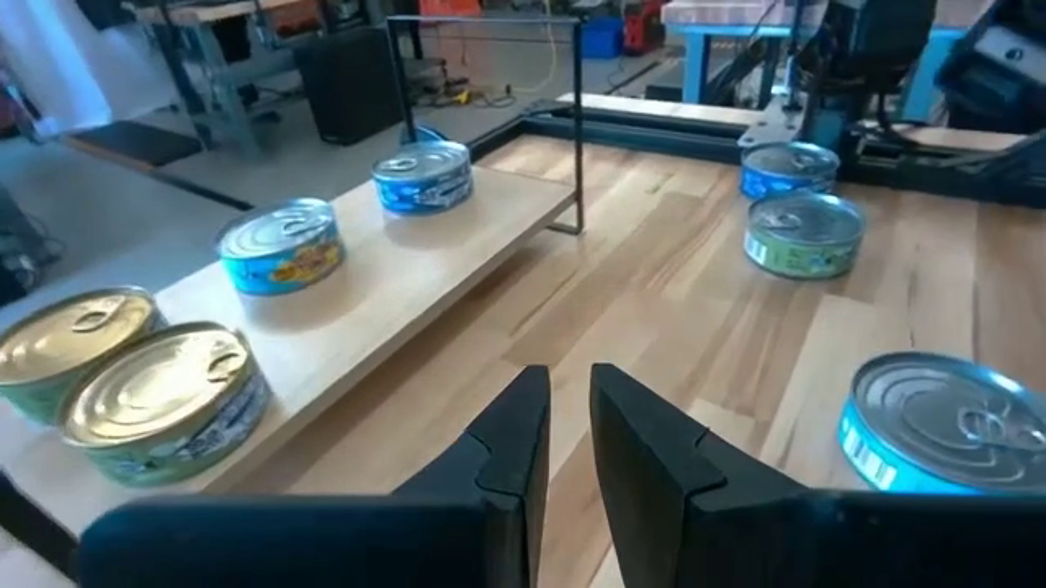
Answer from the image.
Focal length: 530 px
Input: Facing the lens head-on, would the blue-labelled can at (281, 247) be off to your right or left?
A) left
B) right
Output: B
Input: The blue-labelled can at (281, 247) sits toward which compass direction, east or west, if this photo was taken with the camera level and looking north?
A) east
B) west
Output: B
